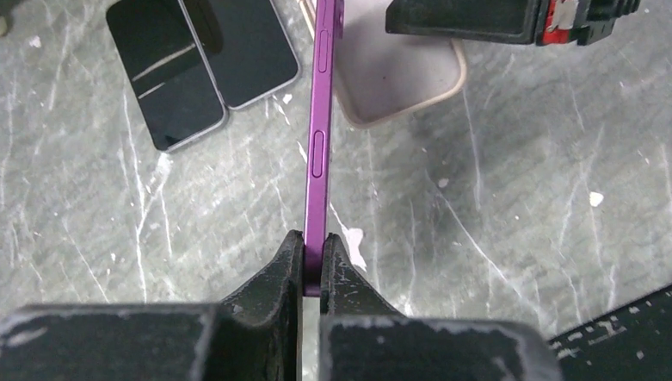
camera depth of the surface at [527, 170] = 27.2 cm
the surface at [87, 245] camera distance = 32.6 cm
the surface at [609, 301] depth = 25.8 cm
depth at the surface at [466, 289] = 27.3 cm
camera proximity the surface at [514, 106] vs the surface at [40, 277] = the surface at [514, 106]
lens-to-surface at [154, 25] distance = 32.2 cm
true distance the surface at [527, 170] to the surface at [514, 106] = 4.9 cm
